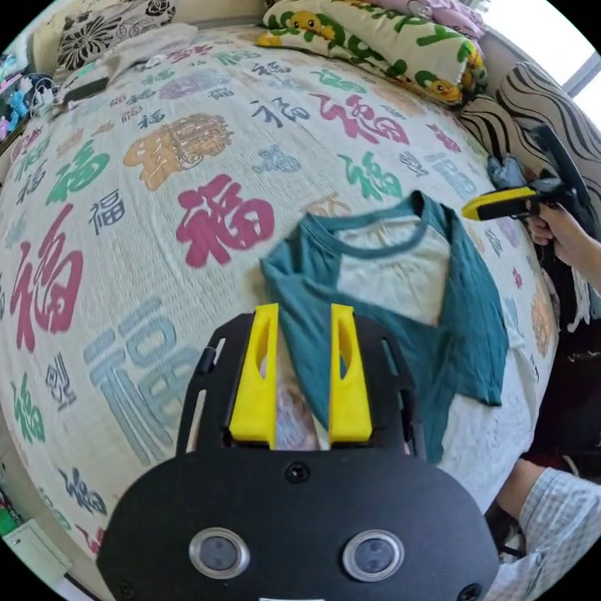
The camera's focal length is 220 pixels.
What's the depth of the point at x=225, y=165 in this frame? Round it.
0.27 m
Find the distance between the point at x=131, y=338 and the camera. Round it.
0.20 m
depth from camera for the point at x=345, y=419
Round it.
0.06 m
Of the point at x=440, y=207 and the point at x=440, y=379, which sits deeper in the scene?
the point at x=440, y=207
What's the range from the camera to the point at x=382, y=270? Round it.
0.26 m
